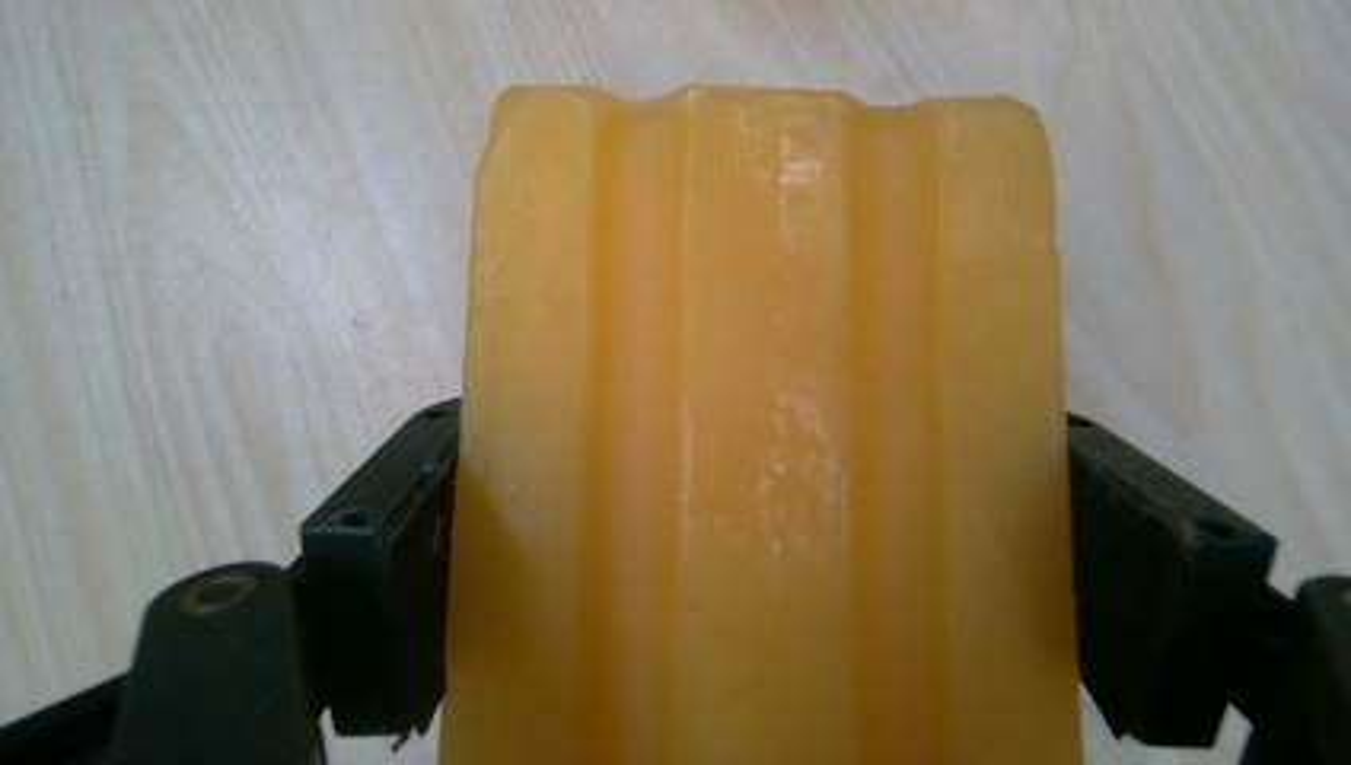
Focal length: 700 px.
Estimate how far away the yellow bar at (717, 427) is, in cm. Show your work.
Actual size ≈ 6.8 cm
Opposite edges: (463, 427), (1062, 427)
Apparent size = 1062 - 463 = 599 px
Distance = focal length * actual size / apparent size = 700 * 6.8 / 599 = 7.9 cm
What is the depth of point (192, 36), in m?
0.146
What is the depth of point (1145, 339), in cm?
13.8
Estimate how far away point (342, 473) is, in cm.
13.5
